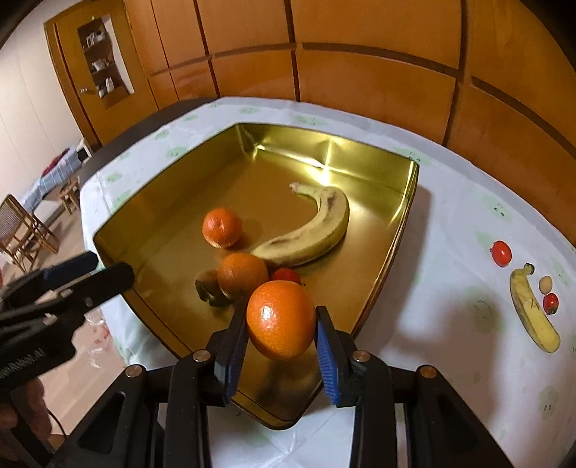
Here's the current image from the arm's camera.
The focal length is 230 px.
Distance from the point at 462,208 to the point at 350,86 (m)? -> 0.347
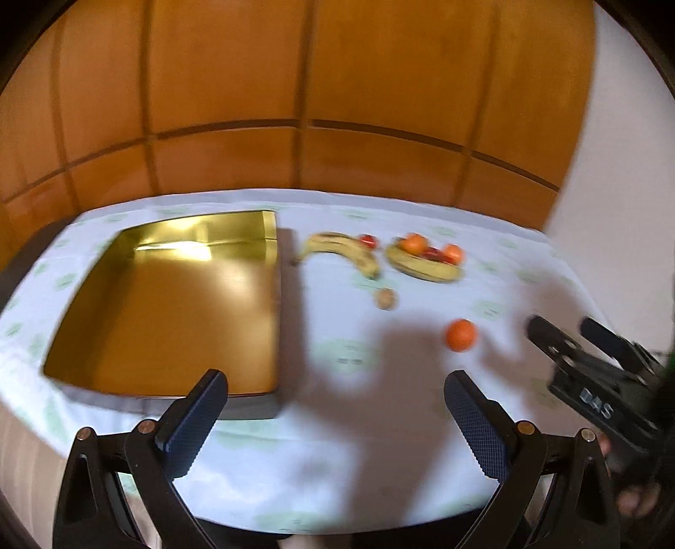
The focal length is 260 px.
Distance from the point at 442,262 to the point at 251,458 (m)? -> 0.365
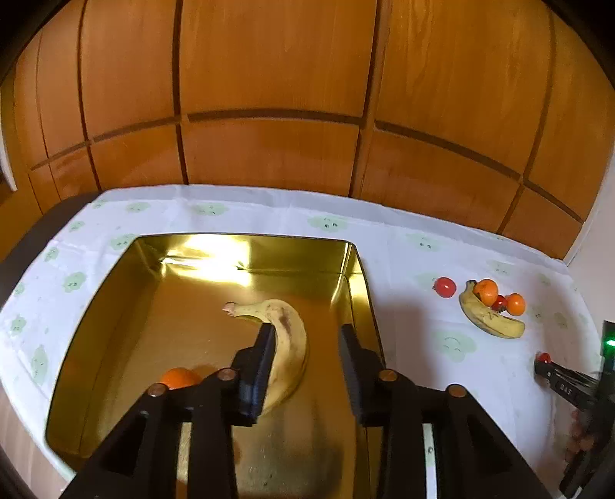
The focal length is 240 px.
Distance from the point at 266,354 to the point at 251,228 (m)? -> 0.283
